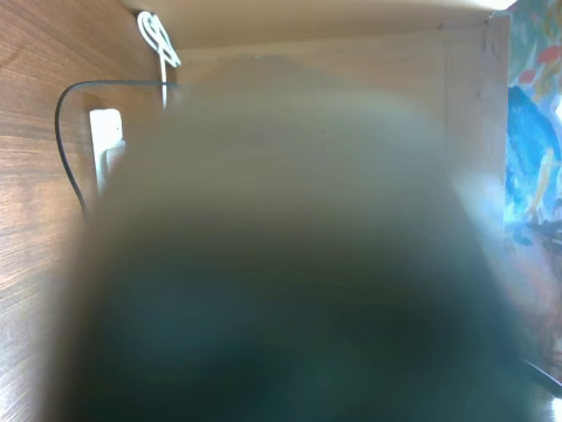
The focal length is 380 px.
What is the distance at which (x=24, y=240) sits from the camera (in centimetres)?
38.0

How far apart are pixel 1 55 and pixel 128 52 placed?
313 mm

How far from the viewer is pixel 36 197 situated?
1.322ft

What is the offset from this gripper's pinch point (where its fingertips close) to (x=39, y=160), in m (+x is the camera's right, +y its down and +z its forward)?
(-0.266, -0.092, 0.315)

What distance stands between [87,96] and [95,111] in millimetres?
23

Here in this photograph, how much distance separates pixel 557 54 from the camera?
2.239 meters

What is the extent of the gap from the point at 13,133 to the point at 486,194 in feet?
3.110

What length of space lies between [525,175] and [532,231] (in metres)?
0.365

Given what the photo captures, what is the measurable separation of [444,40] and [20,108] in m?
0.854

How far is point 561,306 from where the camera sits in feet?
8.342

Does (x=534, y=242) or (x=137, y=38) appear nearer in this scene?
(x=137, y=38)

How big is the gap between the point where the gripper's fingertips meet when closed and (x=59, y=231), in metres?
0.434

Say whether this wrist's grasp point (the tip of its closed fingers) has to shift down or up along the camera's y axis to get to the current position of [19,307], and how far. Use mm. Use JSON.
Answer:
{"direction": "down", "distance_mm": 65}

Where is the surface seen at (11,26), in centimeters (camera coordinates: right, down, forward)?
(-27.9, -19.1, 37.2)

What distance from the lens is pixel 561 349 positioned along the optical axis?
2589mm

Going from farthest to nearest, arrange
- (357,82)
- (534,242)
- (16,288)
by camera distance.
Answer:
(534,242) → (357,82) → (16,288)

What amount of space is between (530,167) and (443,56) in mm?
1878

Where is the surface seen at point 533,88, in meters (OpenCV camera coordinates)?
(1.453, -0.707, 2.276)

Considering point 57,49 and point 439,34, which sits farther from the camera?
point 439,34

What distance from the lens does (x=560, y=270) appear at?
8.206 ft

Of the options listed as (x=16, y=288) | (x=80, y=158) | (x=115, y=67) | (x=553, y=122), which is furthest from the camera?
(x=553, y=122)

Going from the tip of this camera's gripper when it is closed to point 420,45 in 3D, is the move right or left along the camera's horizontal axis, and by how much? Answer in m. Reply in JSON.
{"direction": "right", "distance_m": 0.322}

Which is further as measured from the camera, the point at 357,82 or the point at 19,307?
the point at 357,82

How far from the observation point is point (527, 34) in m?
2.230

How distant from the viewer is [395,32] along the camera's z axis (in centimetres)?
87.5

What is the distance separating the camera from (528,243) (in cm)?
248.2

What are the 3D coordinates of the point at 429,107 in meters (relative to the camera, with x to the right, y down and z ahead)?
(0.340, -0.239, 0.899)
